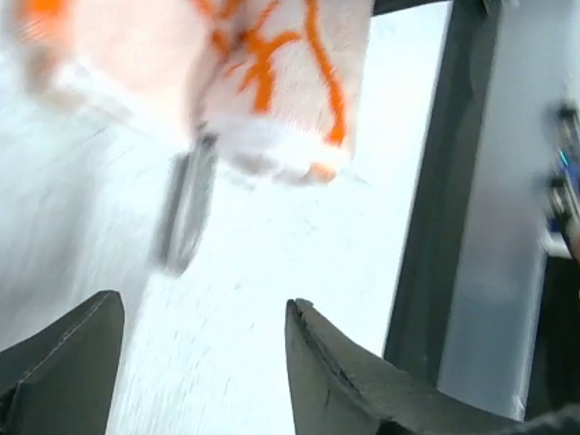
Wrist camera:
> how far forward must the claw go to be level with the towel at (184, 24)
Around 105 mm
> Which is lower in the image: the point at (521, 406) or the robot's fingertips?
The point at (521, 406)
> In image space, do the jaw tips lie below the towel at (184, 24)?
Yes
